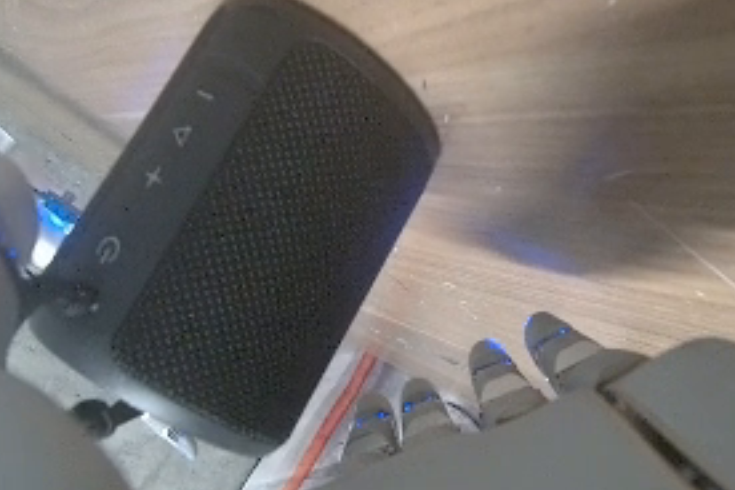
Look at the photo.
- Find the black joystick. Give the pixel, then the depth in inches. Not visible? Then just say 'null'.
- null
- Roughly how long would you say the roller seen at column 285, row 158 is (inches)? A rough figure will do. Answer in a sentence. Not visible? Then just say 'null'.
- null
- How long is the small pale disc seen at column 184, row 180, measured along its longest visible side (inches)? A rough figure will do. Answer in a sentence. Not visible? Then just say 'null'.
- null
